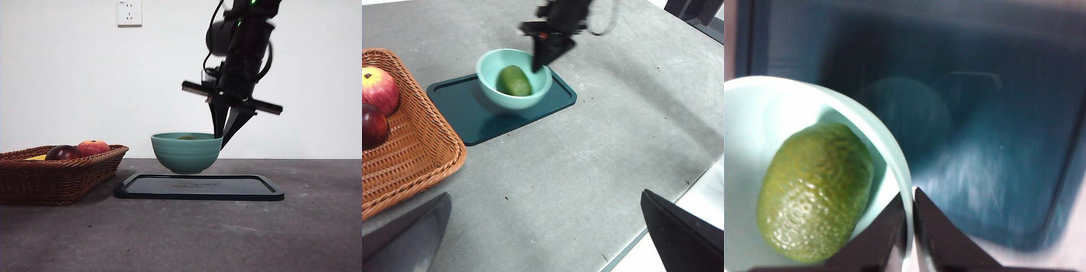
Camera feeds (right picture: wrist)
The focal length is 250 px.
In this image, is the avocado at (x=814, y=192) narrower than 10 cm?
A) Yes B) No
A)
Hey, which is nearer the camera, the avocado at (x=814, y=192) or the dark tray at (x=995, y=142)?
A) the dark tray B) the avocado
B)
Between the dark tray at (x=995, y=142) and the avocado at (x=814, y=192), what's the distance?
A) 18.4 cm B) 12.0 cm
B)
